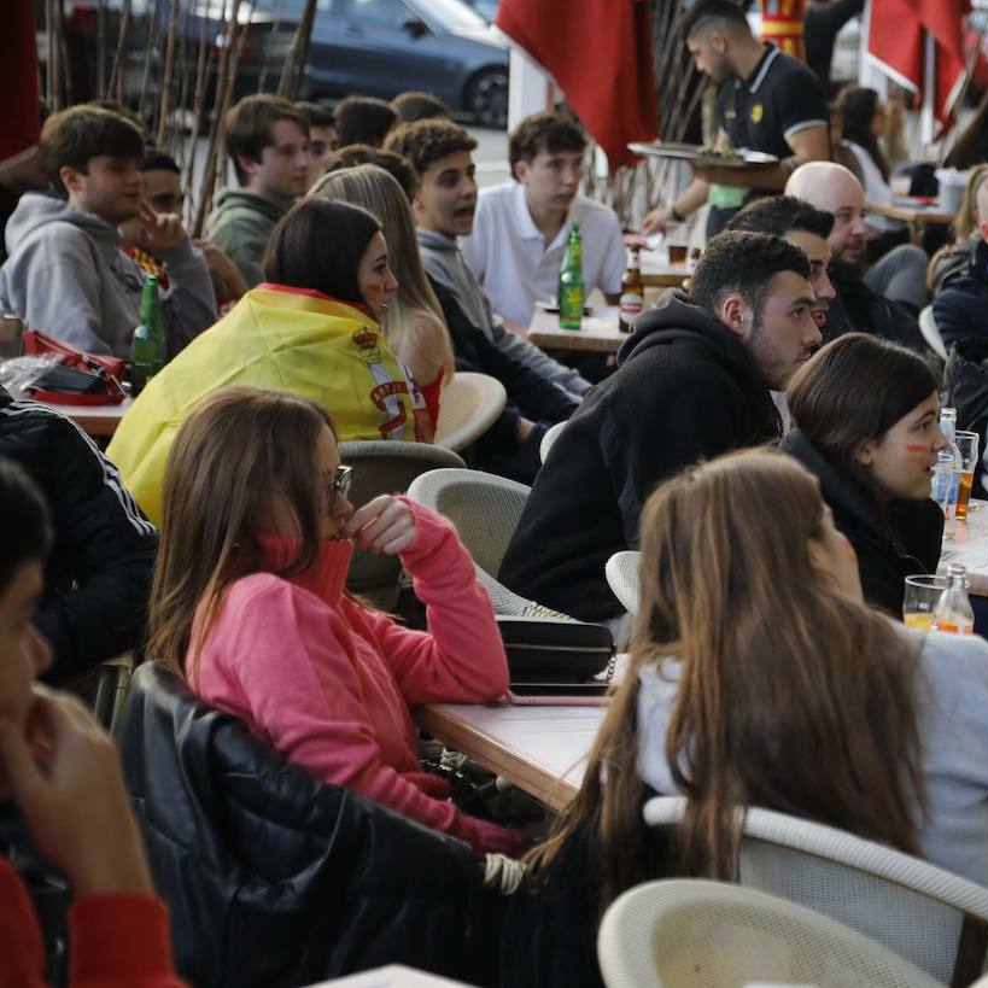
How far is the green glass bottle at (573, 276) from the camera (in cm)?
1410.9
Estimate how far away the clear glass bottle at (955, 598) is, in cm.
693.0
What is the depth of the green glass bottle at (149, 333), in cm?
1112.5
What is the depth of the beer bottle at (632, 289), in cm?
1395.7
